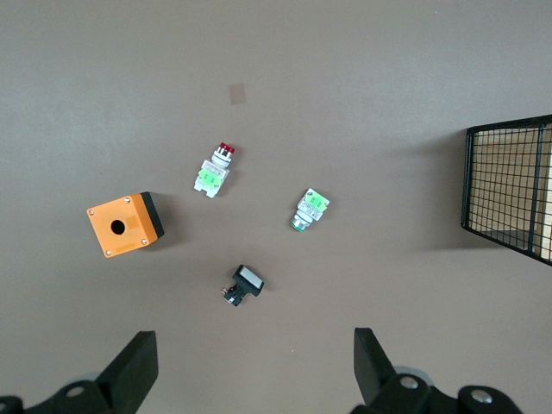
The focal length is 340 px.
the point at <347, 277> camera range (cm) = 55.2
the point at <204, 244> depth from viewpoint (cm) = 55.0
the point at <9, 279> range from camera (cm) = 57.1
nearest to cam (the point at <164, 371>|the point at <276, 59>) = point at <276, 59>
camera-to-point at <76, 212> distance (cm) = 54.7
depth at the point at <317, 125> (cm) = 51.1
